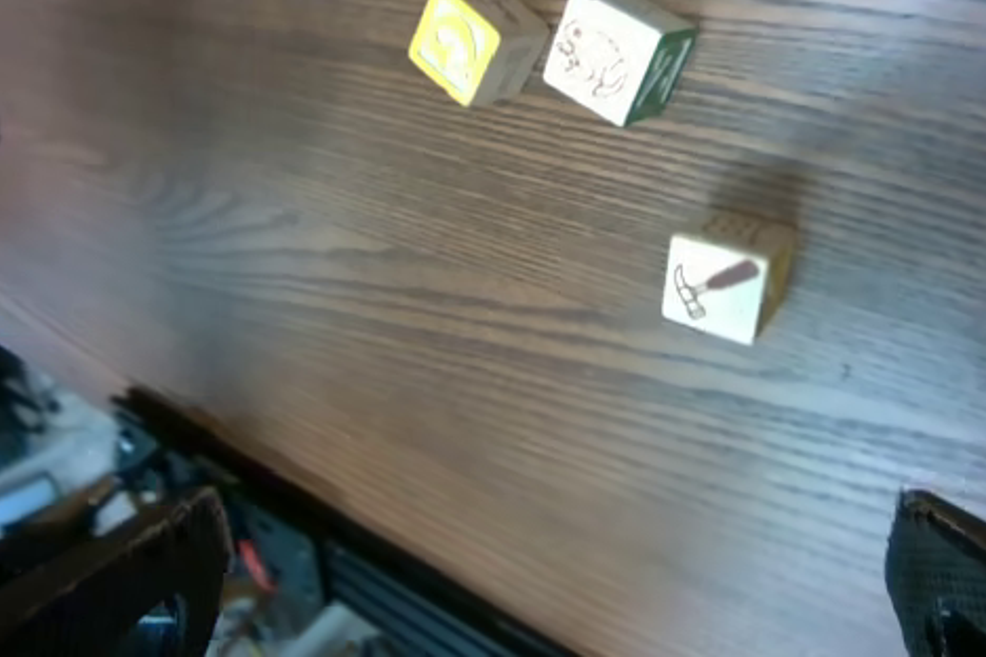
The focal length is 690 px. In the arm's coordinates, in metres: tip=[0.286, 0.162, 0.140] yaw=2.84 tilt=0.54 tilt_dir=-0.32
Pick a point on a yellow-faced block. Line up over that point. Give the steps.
Yellow-faced block: at (479, 43)
Spot straight below the gripper: (804, 219)
Gap right in the image ≈ -0.102 m
Gap up in the image ≈ 0.049 m
Image right, in the arm's axes = (cos(yaw), sin(yaw)) = (cos(2.84), sin(2.84)) = (-0.955, 0.297)
Image up, in the arm's axes = (-sin(yaw), cos(yaw)) = (-0.297, -0.955)
Move = gap right * image right + gap up * image up = -0.102 * (-0.955, 0.297) + 0.049 * (-0.297, -0.955) = (0.083, -0.077) m
New position = tip + move = (0.286, 0.162) + (0.083, -0.077) = (0.369, 0.085) m
Length of the move = sqrt(0.083^2 + (-0.077)^2) = 0.113 m
Already lined up (within 0.02 m)? 0.113 >= 0.02, so no
